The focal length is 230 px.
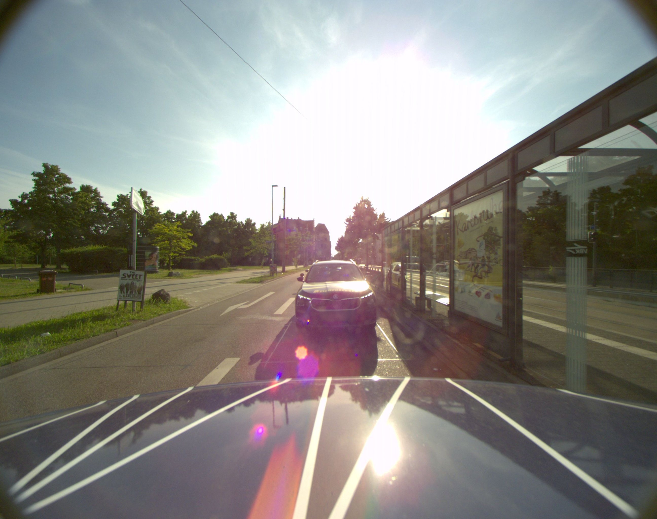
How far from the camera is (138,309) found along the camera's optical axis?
7.21 metres

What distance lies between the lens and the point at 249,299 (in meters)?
10.1

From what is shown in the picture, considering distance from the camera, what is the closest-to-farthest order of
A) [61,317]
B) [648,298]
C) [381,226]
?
[61,317]
[648,298]
[381,226]

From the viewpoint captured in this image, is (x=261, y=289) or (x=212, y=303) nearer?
(x=212, y=303)

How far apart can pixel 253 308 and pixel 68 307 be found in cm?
585

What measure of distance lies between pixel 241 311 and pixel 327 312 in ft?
15.1

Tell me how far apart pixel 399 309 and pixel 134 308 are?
7494mm

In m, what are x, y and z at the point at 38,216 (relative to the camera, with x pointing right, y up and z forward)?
(-37.24, 5.77, 29.45)

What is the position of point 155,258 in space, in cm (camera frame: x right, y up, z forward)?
(-1650, 32, 2184)

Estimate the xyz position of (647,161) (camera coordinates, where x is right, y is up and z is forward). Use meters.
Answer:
(3.59, 1.13, 2.61)

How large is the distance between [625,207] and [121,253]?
45743 millimetres

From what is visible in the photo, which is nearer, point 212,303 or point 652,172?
point 652,172

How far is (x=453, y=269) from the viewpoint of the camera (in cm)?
387

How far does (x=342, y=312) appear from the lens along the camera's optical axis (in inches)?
172

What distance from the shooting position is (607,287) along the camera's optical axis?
37.9 feet

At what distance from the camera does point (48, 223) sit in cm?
2861

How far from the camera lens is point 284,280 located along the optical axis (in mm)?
19435

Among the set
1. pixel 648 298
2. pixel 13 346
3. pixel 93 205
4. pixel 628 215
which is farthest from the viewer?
pixel 93 205

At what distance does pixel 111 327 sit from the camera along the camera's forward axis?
5.55 metres

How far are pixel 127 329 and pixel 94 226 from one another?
41.6 meters

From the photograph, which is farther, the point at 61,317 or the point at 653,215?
the point at 653,215

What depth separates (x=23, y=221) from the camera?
28889 millimetres

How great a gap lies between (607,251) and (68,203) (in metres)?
61.5
